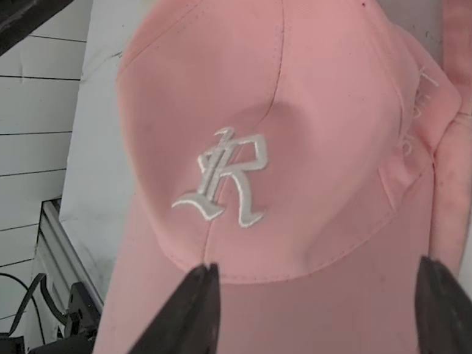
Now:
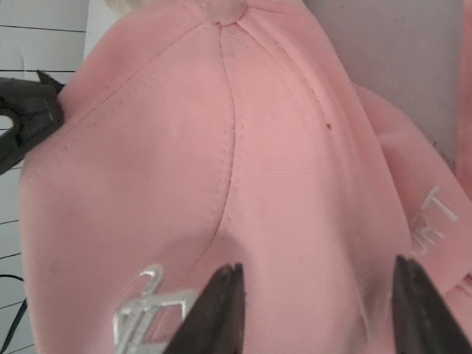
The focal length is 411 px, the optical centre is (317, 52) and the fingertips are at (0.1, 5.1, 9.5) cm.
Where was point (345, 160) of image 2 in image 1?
[378, 23]
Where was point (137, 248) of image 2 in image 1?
[211, 117]
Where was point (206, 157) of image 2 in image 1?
[261, 53]
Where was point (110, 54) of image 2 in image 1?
out of view
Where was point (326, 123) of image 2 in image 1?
[361, 3]
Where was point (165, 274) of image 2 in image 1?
[235, 131]
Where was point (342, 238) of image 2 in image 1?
[379, 76]
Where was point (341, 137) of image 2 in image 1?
[373, 10]
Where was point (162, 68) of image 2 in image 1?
out of view
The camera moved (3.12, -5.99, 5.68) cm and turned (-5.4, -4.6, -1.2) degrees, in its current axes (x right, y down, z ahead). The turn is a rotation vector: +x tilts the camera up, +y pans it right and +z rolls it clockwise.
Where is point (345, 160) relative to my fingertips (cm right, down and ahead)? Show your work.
In image 1: (378, 23)
Lens distortion: small
Corrected for the turn = (378, 23) rotated by (5.4, 4.6, 1.2) degrees = (414, -15)
Disparity in y = -15 - 160 = -175 px
Pixels from centre = -15 - 52 = -67 px
Depth = (focal length * move down - pixels from centre * move ahead) / disparity = (411 * (-5.99) - (-67) * 5.68) / (-175) = (-2461.89 - (-380.56)) / (-175) = -2081.33 / (-175) = 11.9 cm
Right of the camera: about 0.8 cm
Down from the camera: about 2.9 cm
From the fingertips = (right, down, depth) - fingertips = (0.8, 2.9, 11.9) - (0.1, 5.1, 9.5) = (0.7, -2.2, 2.4) cm
Between the fingers? no
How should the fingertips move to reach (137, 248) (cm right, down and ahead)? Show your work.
In image 1: (211, 117)
Lens distortion: small
Corrected for the turn = (211, 117) rotated by (5.4, 4.6, 1.2) degrees = (246, 75)
Disparity in y = 75 - 248 = -173 px
Pixels from centre = 75 - 52 = 23 px
Depth = (focal length * move down - pixels from centre * move ahead) / disparity = (411 * (-5.99) - 23 * 5.68) / (-173) = (-2461.89 - 130.64) / (-173) = -2592.53 / (-173) = 15.0 cm
Right of the camera: about -6.5 cm
Down from the camera: about 6.7 cm
From the fingertips = (right, down, depth) - fingertips = (-6.5, 6.7, 15.0) - (0.1, 5.1, 9.5) = (-6.6, 1.6, 5.5) cm
Between the fingers? no
